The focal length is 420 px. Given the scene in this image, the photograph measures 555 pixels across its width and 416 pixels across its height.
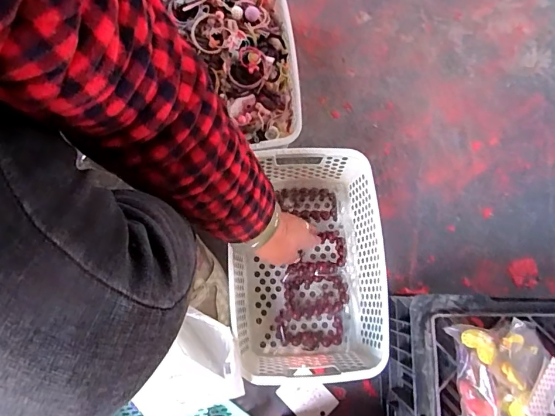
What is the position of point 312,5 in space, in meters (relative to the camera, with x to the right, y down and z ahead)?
(0.060, -0.351, 0.731)

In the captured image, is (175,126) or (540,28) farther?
(540,28)

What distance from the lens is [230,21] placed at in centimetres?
58.0

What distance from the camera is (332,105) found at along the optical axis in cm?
69.7

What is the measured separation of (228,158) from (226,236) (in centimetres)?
10.7

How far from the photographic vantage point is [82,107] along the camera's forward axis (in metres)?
0.226

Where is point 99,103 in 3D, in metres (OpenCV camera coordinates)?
(-0.098, -0.058, 0.233)

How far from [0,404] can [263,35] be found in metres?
0.544

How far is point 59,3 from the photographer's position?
0.164 m

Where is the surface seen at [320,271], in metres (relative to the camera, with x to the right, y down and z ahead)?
(0.063, 0.093, 0.619)

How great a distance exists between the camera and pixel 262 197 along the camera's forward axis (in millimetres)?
444

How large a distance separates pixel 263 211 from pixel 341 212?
222 mm

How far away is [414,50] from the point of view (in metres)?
0.713

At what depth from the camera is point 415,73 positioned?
2.300 ft

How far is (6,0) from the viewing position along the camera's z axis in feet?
0.467

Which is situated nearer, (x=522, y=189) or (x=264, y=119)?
(x=264, y=119)

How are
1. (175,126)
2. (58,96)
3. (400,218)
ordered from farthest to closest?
(400,218)
(175,126)
(58,96)

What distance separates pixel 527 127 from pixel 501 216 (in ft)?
0.515

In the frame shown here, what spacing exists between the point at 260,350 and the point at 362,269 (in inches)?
7.40

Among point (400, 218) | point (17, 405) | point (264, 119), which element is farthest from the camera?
point (400, 218)

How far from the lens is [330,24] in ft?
2.372

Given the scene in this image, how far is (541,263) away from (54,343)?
0.687m

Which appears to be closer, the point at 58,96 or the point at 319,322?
the point at 58,96
